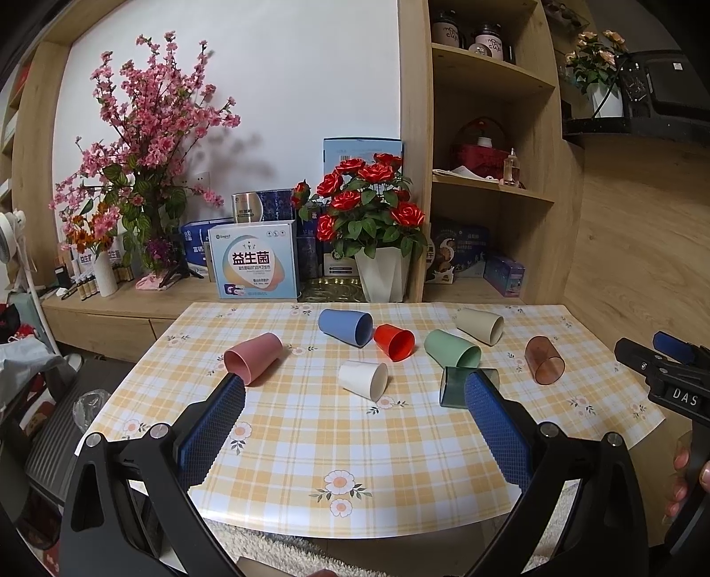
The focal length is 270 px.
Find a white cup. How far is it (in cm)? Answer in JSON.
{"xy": [366, 379], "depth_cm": 40.7}
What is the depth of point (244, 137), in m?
0.878
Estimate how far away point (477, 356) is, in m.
0.477
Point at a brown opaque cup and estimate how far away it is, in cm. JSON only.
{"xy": [546, 365], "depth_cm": 42.1}
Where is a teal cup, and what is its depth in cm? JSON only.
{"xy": [444, 347], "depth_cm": 48.4}
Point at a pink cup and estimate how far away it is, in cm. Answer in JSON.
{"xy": [247, 359], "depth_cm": 43.0}
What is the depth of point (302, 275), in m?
0.952
